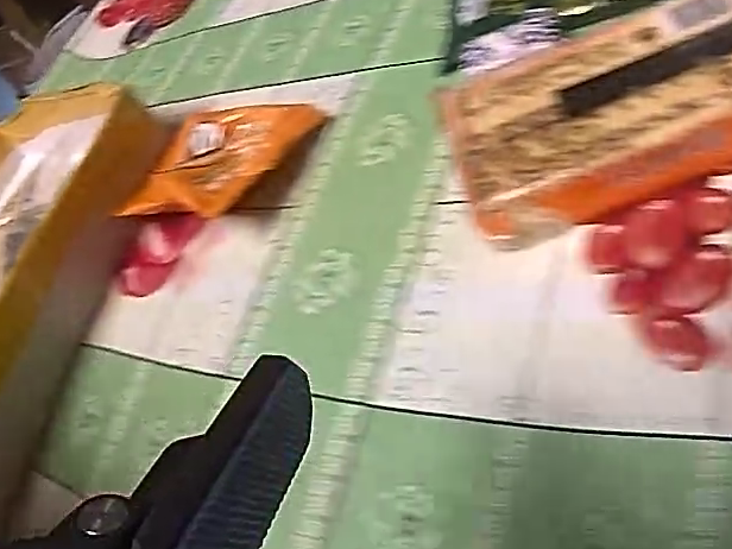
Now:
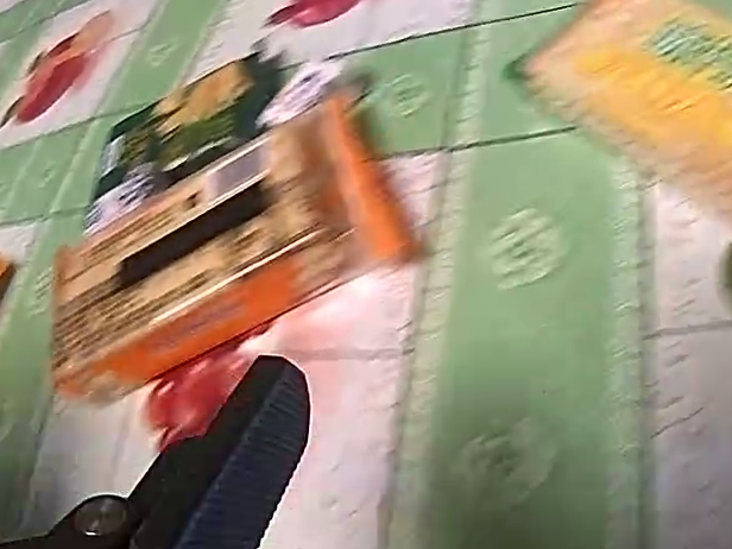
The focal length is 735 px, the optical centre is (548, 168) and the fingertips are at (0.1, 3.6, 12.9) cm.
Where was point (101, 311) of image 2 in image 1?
[540, 140]
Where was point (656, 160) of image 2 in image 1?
out of view
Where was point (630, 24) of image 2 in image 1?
out of view
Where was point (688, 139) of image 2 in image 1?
out of view
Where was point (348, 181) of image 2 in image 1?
out of view
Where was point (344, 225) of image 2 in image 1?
out of view
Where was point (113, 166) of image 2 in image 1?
[480, 14]
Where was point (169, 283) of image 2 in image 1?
[641, 110]
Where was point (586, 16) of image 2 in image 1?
out of view
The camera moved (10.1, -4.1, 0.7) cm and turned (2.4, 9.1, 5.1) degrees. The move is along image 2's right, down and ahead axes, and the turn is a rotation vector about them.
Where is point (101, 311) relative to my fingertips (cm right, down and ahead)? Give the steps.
Same point in image 1: (540, 140)
Lens distortion: too large to triangulate
Depth ≈ 18.9 cm
Right of the camera ≈ -13.5 cm
Down from the camera ≈ 4.3 cm
From the fingertips = (right, down, depth) - fingertips = (-13.5, 4.3, 18.9) - (0.1, 3.6, 12.9) = (-13.6, 0.7, 6.0) cm
Would closing now pinch that exact spot? no
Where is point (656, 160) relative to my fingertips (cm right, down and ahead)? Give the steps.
Same point in image 1: out of view, so can't triangulate
Depth ≈ 18.3 cm
Right of the camera = (x - centre x) × depth / focal length = (656 - 548) × 18.3 / 735 = 2.7 cm
Down from the camera = (y - centre y) × depth / focal length = (160 - 168) × 18.3 / 735 = -0.2 cm
From the fingertips = (right, down, depth) - fingertips = (2.7, -0.2, 18.3) - (0.1, 3.6, 12.9) = (2.6, -3.8, 5.4) cm
Would closing now pinch that exact spot? no
